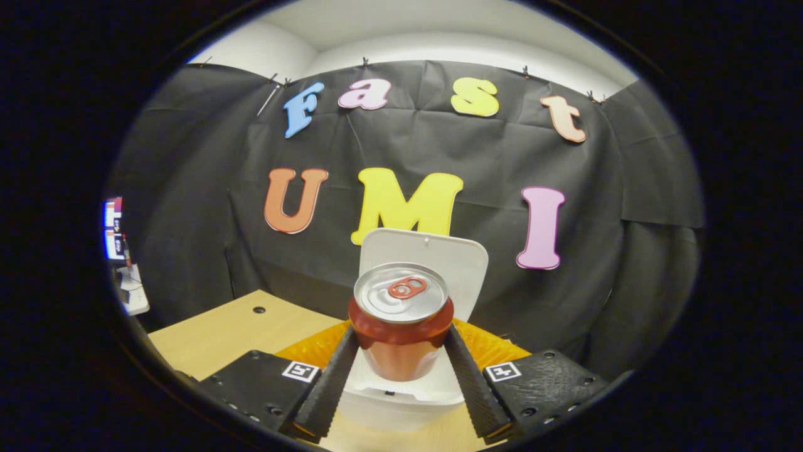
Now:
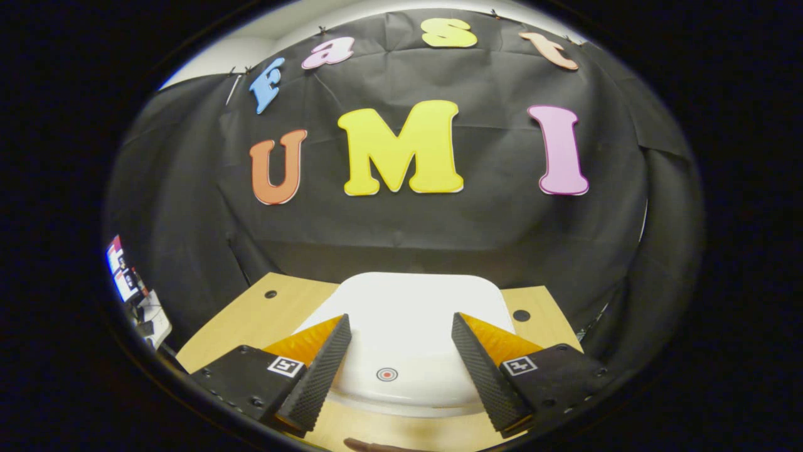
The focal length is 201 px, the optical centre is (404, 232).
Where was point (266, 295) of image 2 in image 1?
[254, 309]
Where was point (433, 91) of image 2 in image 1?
[446, 163]
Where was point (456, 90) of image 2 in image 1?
[466, 164]
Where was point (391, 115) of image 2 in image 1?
[405, 180]
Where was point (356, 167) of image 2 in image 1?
[365, 221]
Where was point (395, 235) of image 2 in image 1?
hidden
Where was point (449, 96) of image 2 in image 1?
[458, 171]
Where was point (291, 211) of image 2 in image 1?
[296, 241]
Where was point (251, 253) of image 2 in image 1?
[244, 267]
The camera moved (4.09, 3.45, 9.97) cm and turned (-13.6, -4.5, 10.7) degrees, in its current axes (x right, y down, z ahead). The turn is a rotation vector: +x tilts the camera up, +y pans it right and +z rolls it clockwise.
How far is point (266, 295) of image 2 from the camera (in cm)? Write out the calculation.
Match in image 1: (254, 309)
Lens distortion: too large to triangulate
Depth by eye: about 60.1 cm
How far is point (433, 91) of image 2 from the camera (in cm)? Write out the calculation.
Match in image 1: (446, 163)
Lens distortion: too large to triangulate
Depth by eye: about 42.1 cm
